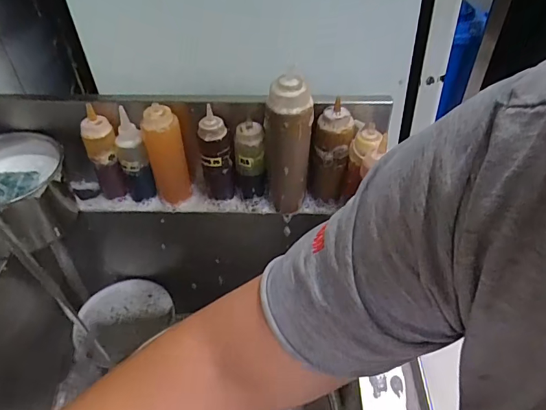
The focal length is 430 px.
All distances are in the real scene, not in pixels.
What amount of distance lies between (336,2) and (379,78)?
12.88 inches

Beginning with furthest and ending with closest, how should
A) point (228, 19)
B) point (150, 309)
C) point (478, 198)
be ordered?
point (150, 309), point (228, 19), point (478, 198)

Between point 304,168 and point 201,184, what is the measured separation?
19.8 centimetres

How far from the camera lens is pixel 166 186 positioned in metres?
0.717

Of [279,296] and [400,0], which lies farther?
[400,0]

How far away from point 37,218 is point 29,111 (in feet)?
0.580

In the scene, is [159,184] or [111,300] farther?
[111,300]

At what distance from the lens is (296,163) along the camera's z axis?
2.140 ft

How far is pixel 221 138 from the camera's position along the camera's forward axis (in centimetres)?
64.9

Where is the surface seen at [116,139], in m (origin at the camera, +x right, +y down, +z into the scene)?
(-0.242, -0.100, 0.663)

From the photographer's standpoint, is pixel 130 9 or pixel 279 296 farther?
pixel 130 9

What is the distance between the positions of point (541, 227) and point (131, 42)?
0.566m

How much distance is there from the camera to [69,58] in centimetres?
71.0

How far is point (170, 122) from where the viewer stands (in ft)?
2.060

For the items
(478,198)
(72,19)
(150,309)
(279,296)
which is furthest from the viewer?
(150,309)

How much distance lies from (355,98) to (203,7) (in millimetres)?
296

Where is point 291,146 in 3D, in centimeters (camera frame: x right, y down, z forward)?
(2.6, -8.4, 62.5)

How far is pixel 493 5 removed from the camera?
1128 millimetres

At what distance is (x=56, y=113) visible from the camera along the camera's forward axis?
69.0 cm

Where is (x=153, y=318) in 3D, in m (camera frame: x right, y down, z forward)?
(-0.222, 0.211, 0.796)

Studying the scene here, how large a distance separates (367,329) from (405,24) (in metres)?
0.664

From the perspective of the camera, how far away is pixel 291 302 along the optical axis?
0.273 metres

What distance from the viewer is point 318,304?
0.261 metres
